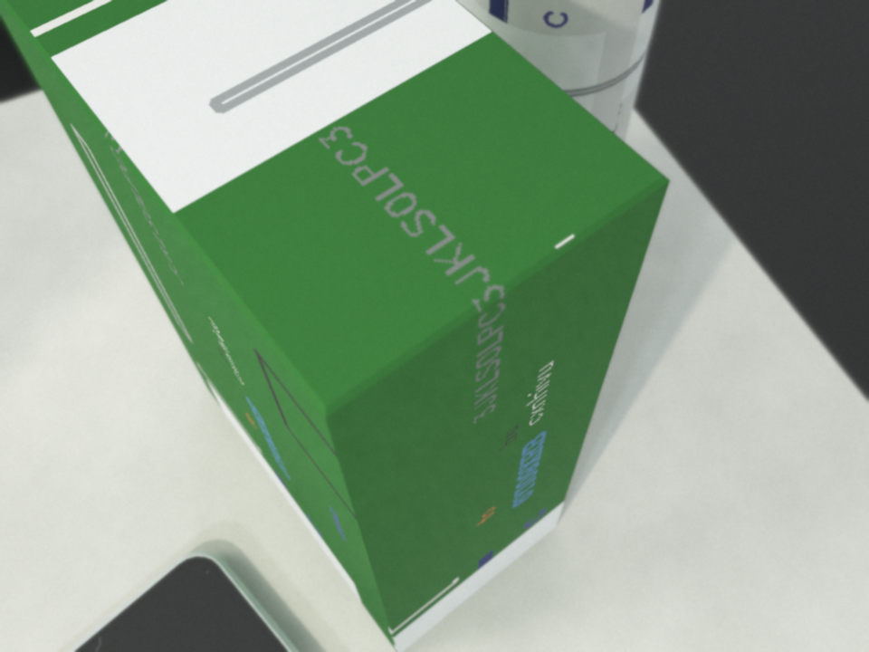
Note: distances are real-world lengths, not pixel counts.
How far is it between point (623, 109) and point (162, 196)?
0.164 meters

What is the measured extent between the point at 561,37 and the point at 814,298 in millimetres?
1014

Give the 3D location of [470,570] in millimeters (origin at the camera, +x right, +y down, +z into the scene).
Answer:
(9, 62, 222)

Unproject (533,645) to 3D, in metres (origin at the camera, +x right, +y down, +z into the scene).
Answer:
(0.028, 0.089, 0.242)

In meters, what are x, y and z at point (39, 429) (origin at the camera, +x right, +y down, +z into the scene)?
(-0.126, 0.033, 0.278)

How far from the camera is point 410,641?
0.783 ft

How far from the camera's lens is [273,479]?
262 millimetres

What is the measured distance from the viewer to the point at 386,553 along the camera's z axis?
0.531 ft

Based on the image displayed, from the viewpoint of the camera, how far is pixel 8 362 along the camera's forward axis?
291mm

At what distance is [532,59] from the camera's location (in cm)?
22.3

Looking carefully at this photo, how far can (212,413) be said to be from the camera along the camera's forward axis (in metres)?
0.280

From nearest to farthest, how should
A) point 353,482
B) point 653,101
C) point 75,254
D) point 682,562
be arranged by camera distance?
point 353,482
point 682,562
point 75,254
point 653,101

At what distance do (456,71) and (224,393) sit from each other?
127mm

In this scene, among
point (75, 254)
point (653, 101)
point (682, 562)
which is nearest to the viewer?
point (682, 562)

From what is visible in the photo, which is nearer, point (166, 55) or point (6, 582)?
point (166, 55)

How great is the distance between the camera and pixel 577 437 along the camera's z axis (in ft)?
0.638

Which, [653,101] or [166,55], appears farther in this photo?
[653,101]

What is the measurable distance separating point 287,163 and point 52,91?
0.060 metres

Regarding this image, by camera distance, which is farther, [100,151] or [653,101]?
[653,101]

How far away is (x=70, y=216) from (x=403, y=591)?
20.6 cm

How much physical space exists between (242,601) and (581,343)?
0.467 ft

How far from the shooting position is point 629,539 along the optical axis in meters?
0.257

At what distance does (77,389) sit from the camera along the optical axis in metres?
0.285
